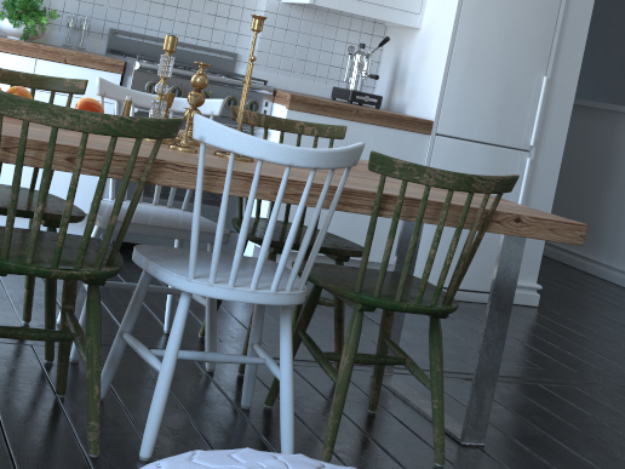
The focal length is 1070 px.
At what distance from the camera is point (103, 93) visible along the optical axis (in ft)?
11.5

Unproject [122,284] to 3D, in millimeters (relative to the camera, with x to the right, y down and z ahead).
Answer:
(-610, 156, 3474)

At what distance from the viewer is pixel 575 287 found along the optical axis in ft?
22.1

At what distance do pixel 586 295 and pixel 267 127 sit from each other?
11.1 ft

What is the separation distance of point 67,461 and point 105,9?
3291 mm

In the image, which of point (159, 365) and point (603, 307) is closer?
point (159, 365)

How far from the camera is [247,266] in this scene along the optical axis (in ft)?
9.64

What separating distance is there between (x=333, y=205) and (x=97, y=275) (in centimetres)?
61

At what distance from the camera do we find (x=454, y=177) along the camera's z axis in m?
2.77

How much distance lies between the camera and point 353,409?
338 centimetres

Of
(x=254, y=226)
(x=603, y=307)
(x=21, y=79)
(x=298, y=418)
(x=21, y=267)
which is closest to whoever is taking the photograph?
(x=21, y=267)

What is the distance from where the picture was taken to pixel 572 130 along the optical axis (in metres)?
7.86

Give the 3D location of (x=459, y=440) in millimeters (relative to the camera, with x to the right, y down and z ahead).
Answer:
(436, 604, 3260)

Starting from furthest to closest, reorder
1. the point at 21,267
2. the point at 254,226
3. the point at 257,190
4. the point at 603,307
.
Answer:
the point at 603,307 > the point at 254,226 > the point at 257,190 > the point at 21,267

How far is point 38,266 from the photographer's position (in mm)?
2432

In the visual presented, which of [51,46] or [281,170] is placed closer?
[281,170]

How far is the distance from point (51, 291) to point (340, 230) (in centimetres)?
220

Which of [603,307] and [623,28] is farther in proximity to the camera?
[623,28]

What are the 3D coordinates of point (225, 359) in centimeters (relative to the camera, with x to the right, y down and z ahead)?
(-23, 33, 290)

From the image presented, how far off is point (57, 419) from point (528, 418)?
164cm

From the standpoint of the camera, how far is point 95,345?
102 inches

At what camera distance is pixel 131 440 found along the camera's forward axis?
108 inches

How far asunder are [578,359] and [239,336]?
1.62 m
